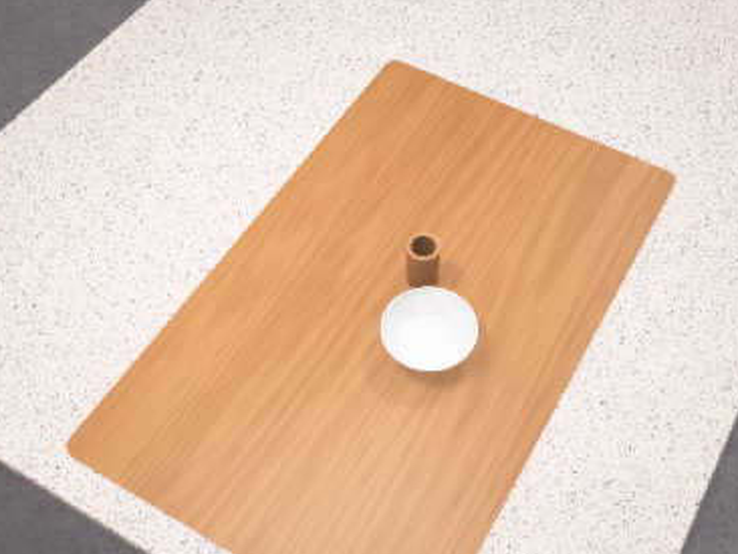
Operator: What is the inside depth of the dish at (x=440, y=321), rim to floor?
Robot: approximately 0.029 m
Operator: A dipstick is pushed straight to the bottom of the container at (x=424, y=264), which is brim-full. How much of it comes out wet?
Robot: approximately 0.060 m
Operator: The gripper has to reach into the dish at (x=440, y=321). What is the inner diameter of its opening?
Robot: approximately 0.098 m
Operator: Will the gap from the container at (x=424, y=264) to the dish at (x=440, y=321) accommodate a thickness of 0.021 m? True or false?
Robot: false
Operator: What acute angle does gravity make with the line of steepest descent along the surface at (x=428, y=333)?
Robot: approximately 90 deg
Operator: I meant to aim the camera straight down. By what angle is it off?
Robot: approximately 34 deg
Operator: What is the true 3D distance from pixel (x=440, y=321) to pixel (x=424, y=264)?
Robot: approximately 0.067 m
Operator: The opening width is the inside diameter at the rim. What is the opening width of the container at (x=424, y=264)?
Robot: approximately 0.028 m
